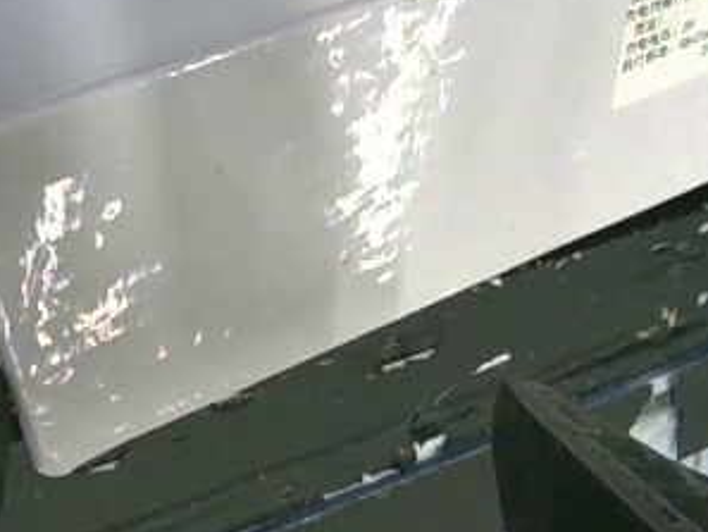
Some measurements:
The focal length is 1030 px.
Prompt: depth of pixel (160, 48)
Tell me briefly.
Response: Somewhere near 0.127 metres.

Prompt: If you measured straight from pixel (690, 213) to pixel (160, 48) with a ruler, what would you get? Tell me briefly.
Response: Around 0.263 metres, point to point.

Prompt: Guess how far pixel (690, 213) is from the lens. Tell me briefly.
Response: 0.353 metres.

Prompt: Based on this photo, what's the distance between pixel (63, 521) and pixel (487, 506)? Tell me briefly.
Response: Somewhere around 0.150 metres.

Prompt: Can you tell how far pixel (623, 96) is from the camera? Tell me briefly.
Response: Roughly 0.179 metres from the viewpoint.

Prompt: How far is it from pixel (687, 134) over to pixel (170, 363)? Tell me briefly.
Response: ~0.106 metres

